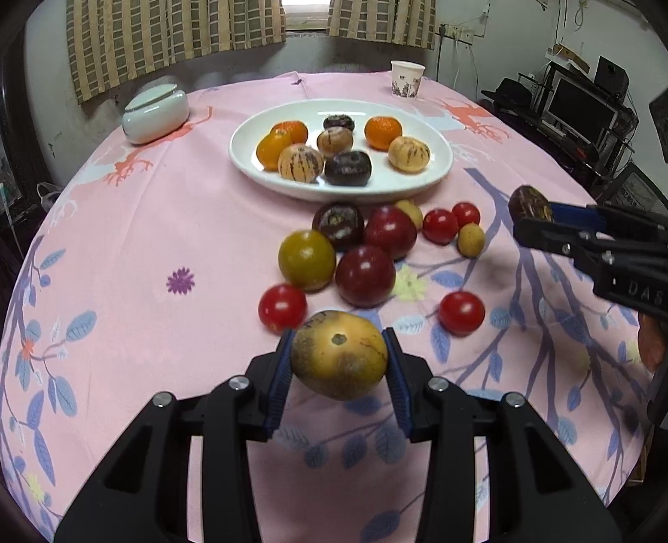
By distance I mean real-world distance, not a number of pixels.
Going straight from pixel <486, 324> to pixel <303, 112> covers 35.3 centimetres.
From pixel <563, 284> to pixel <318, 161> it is 27.1 centimetres.
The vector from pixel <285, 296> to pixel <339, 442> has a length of 9.0 centimetres.
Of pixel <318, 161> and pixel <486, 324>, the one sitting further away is pixel <318, 161>.
